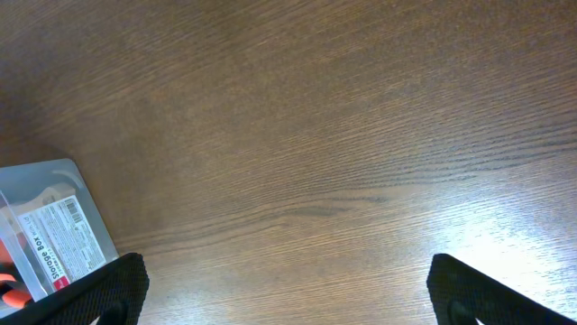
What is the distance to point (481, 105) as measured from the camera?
236 millimetres

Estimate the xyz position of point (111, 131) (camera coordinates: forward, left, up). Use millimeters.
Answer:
(310, 186, 32)

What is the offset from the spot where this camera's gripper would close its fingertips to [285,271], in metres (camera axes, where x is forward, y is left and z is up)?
(0.212, 0.000, -0.081)

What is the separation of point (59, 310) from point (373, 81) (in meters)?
0.245

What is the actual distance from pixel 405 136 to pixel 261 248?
180 millimetres

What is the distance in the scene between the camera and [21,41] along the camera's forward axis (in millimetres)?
307

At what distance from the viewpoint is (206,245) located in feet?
1.046

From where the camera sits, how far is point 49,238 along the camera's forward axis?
0.265m

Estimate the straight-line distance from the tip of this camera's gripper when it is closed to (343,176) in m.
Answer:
0.186

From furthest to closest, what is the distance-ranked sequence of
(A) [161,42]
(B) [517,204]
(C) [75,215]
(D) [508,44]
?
1. (C) [75,215]
2. (A) [161,42]
3. (B) [517,204]
4. (D) [508,44]

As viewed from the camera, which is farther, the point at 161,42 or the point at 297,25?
the point at 161,42

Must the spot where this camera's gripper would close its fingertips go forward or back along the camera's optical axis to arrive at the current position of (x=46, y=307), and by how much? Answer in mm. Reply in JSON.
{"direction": "back", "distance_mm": 34}

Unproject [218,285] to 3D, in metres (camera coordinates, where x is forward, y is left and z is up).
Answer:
(0.328, 0.076, -0.140)

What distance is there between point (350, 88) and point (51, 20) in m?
0.307

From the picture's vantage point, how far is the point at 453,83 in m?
0.237

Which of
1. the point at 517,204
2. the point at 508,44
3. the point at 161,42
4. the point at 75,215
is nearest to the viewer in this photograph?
the point at 508,44

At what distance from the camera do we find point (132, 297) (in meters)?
0.087

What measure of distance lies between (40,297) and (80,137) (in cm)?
16.1

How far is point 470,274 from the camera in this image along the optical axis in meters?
0.075

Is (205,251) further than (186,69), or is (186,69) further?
(205,251)

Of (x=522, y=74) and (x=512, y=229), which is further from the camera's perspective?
(x=512, y=229)

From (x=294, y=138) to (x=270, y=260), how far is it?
0.132 meters

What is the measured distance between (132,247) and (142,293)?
0.286 meters

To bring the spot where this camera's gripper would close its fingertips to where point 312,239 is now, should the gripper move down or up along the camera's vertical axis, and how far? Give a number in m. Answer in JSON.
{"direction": "down", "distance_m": 0.043}

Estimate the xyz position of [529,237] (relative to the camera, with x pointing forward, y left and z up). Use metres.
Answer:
(0.252, -0.212, -0.066)

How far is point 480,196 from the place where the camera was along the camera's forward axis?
252 mm

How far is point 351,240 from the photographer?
28.5cm
